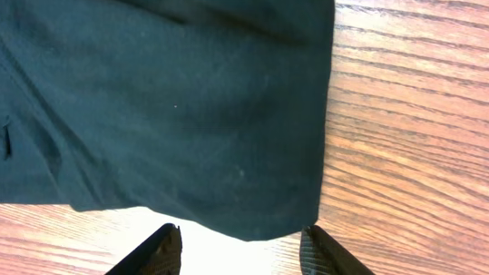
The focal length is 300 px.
[request] Do you know how far the fingertips are from the black garment located at (x=140, y=75)? In mm, please. Leave out the unit.
[reply] 132
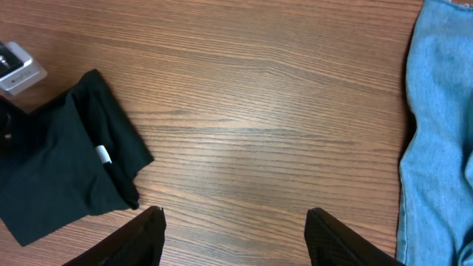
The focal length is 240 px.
[request] Do you know how far the fingertips are from the cloth located at (x=436, y=167)? In mm, please. Leave out the unit.
[reply] 383
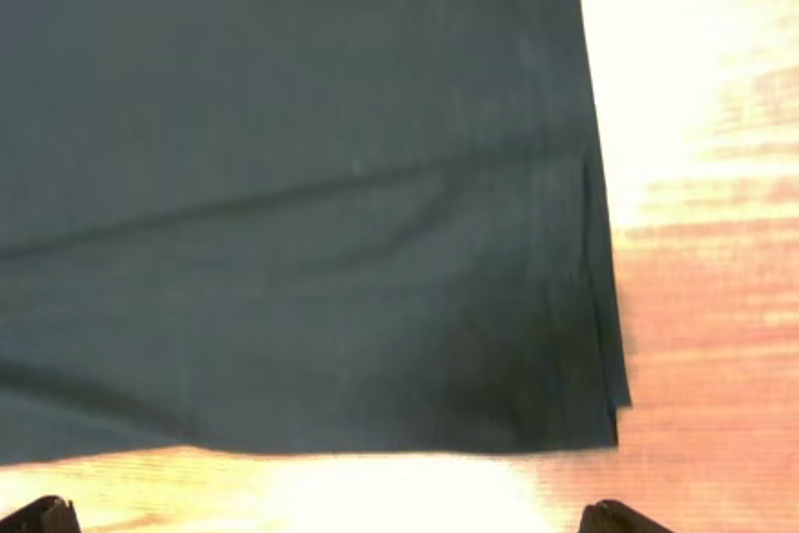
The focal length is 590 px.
[request] Do you know how far the fingertips are from the black garment located at (x=159, y=216)? In mm, please. Leave out the unit.
[reply] 239
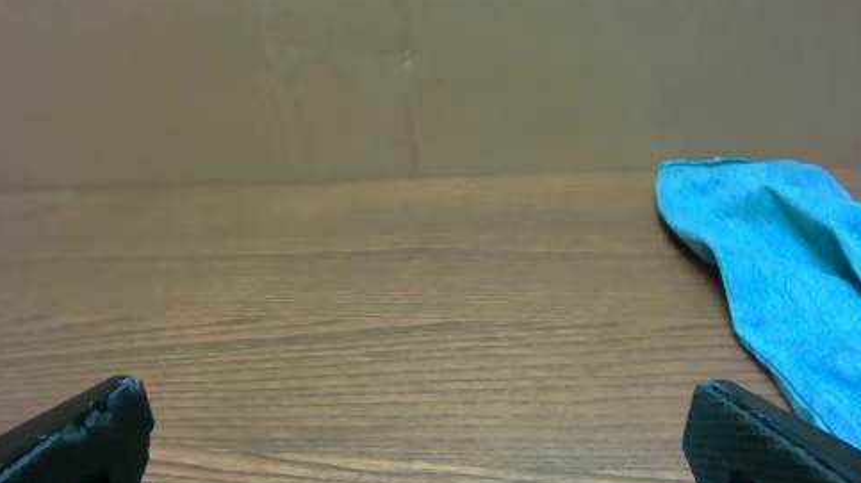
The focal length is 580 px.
[request] Do you know how far the fingertips are from the cloth located at (x=856, y=278)? In mm, please. Leave out the unit.
[reply] 382
